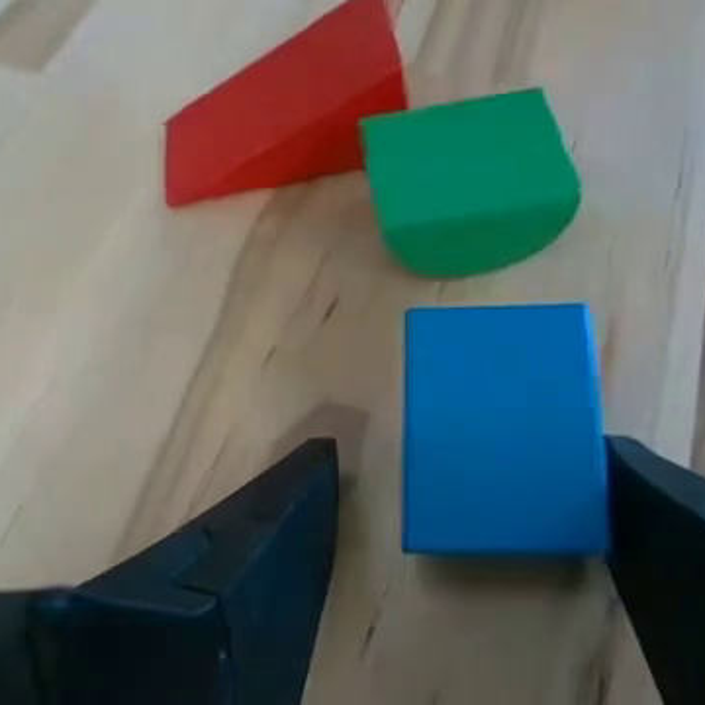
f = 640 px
Moving the blue block near (500, 425) away from the photo's centre by pulling: which side is the puller on, right or left? right
When shrinking the frame from the left edge only, which survives the crop longest, the red wedge or the blue block near (500, 425)? the blue block
If the green half-round block near (472, 177) got shoved toward the red wedge, would it move to the right from the camera's view? no
If you crop this photo from the top edge downward, is the blue block near (500, 425) the last of the two to be cut away, compared with the red wedge? yes
If the photo is cropped starting at the lower edge, would the green half-round block near (472, 177) be removed before the blue block near (500, 425)? no
